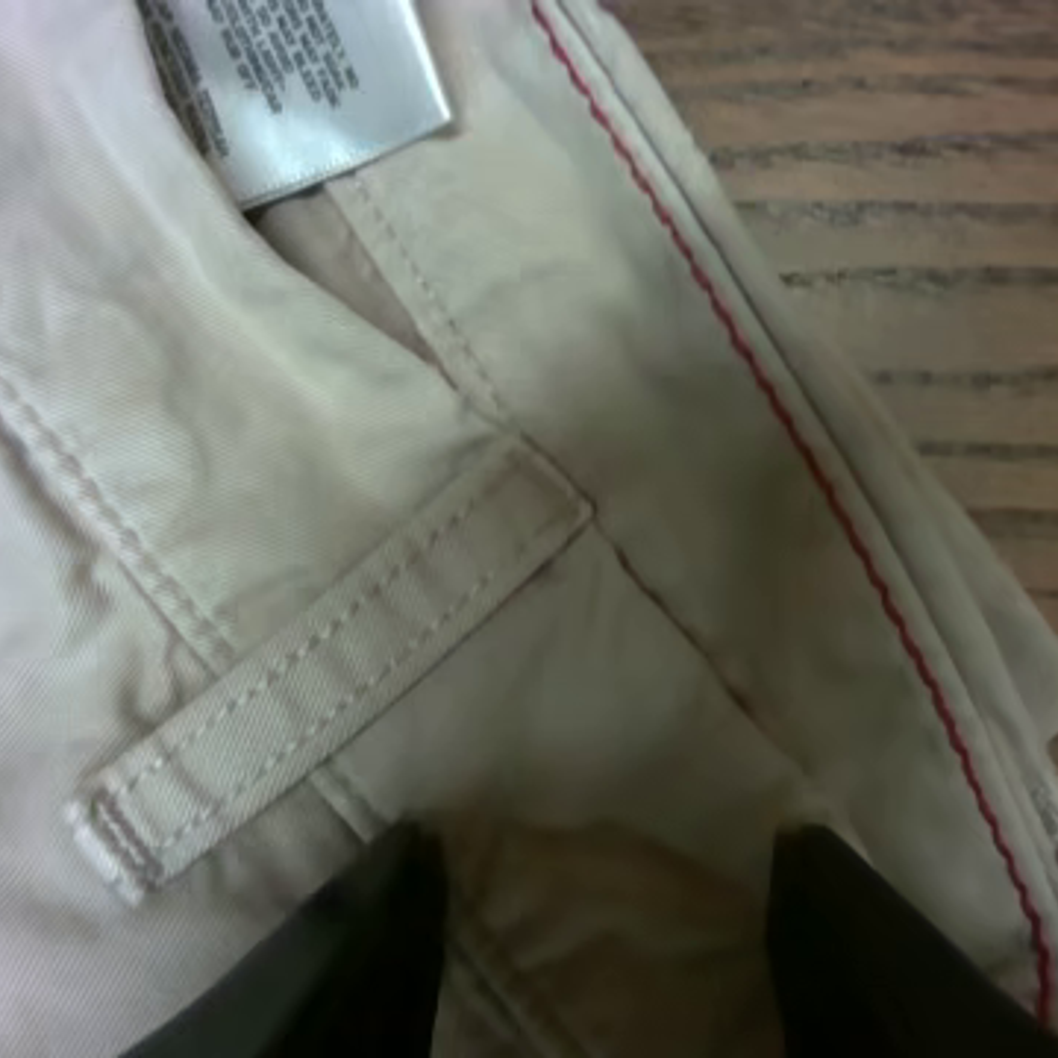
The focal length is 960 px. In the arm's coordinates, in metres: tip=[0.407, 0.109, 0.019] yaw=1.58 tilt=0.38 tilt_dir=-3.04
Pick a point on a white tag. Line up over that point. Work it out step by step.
White tag: pixel (304, 92)
Going straight down, the gripper lands at: (609, 821)
Offset right in the picture ~ -0.037 m
Offset up in the picture ~ 0.085 m
Picture right, in the arm's axes = (cos(yaw), sin(yaw)) = (cos(1.58), sin(1.58)) = (-0.009, 1.000)
Picture up, in the arm's axes = (-sin(yaw), cos(yaw)) = (-1.000, -0.009)
Move = offset right * picture right + offset up * picture up = -0.037 * (-0.009, 1.000) + 0.085 * (-1.000, -0.009) = (-0.085, -0.038) m
Target = tip + move = (0.407, 0.109) + (-0.085, -0.038) = (0.322, 0.071) m
Length of the move = sqrt((-0.085)**2 + (-0.038)**2) = 0.093 m
Lined up before the move (within 0.02 m)? 0.093 >= 0.02, so no
